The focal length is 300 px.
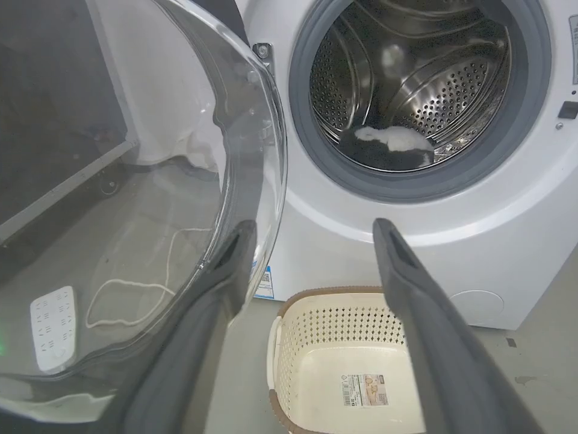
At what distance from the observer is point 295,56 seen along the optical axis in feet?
1.275

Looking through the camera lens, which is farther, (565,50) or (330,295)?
(330,295)

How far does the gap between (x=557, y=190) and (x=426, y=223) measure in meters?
0.192

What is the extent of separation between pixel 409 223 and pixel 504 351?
0.370 metres

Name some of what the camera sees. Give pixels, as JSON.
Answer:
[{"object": "door", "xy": [116, 180]}, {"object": "power strip", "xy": [53, 326]}]

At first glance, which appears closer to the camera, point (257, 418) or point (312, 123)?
point (312, 123)

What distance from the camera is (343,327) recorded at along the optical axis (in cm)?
59.1

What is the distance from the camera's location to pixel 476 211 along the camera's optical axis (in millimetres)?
449

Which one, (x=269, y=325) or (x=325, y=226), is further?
(x=269, y=325)

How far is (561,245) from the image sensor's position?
0.429 metres

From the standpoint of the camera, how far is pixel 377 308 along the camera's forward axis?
0.562 metres

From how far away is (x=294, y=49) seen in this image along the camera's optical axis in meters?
0.385

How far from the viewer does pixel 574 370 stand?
0.521 metres

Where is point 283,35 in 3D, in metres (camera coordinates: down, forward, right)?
(-0.237, 0.379, -0.007)

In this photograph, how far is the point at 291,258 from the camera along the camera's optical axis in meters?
0.591

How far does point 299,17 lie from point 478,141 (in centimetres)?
31.8

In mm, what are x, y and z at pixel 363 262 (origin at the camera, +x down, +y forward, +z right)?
(87, 551, 142)

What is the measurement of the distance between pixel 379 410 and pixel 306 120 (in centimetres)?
50.7
